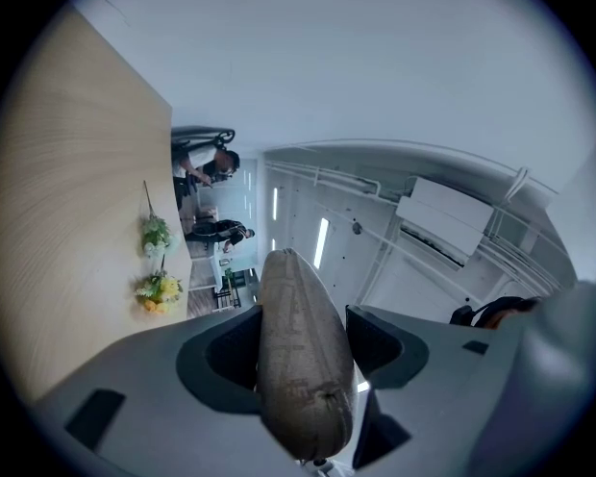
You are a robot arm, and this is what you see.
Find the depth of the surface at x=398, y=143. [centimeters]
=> roughly 84.7 cm
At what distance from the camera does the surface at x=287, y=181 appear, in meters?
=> roughly 5.114 m
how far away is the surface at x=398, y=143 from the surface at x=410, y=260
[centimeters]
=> roughly 192.9 cm
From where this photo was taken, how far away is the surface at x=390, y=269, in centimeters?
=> roughly 236.5 cm
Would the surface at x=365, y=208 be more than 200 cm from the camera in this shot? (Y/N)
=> Y
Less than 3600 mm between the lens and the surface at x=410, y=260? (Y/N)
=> Y
